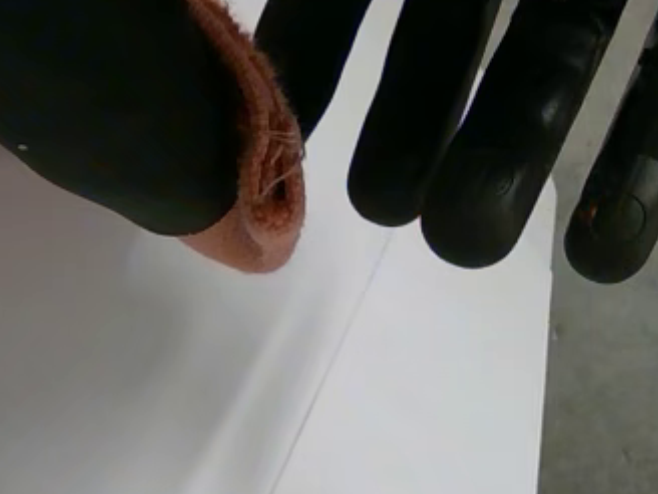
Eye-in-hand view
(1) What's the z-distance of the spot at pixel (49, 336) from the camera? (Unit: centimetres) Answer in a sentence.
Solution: The spot at pixel (49, 336) has a depth from the camera of 20.1 cm.
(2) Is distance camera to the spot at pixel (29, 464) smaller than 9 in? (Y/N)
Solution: Y.
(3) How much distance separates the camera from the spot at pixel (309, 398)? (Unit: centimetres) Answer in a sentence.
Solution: The camera sees the spot at pixel (309, 398) at a depth of 26.5 cm.
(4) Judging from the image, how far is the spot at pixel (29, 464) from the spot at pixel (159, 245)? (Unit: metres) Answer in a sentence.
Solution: Measured point to point, the spot at pixel (29, 464) and the spot at pixel (159, 245) are 0.086 m apart.
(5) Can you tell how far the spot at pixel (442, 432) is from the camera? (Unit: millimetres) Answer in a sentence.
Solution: The spot at pixel (442, 432) lies at roughly 316 mm from the camera.
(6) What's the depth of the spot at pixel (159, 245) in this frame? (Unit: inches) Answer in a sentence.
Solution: The distance between the lens and the spot at pixel (159, 245) is 9.8 in.
